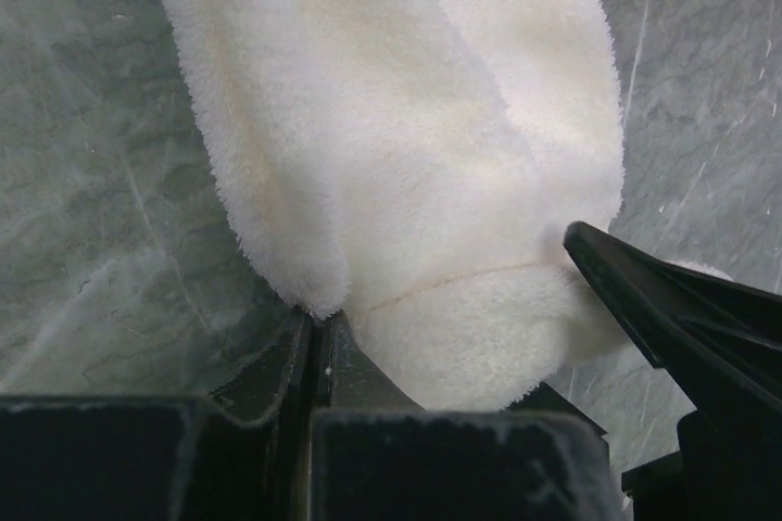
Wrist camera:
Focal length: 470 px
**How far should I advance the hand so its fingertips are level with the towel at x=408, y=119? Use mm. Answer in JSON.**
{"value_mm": 46}

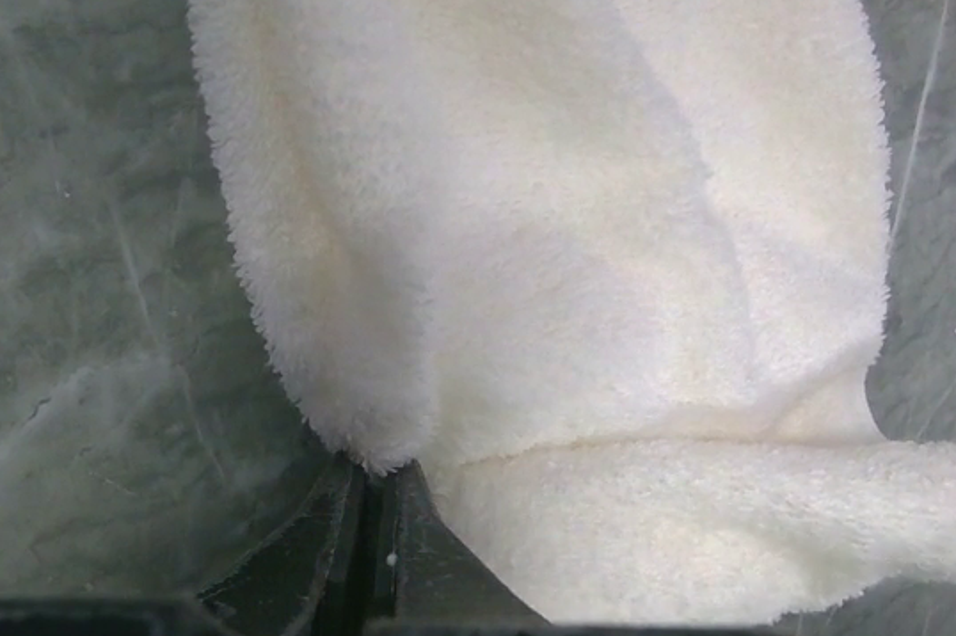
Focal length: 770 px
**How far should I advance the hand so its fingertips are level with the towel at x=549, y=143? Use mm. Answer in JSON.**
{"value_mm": 46}

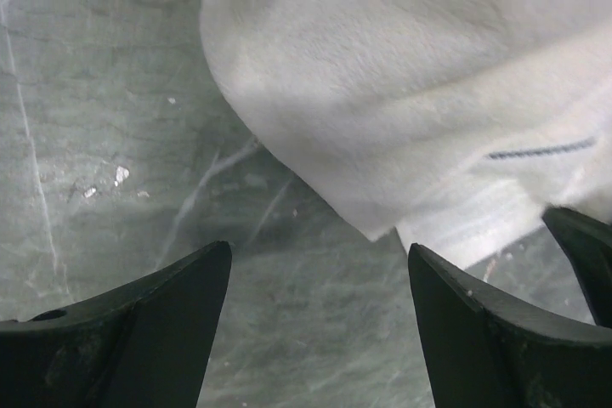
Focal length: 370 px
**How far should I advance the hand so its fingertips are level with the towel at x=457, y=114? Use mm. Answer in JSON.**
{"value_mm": 40}

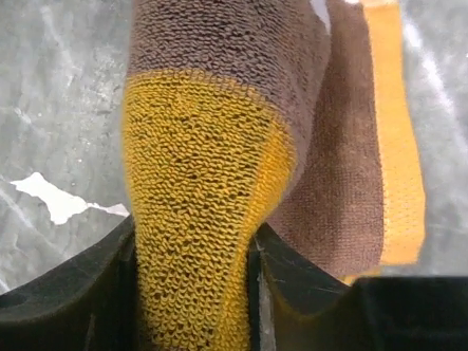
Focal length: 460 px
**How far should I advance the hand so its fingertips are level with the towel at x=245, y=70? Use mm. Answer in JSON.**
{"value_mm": 11}

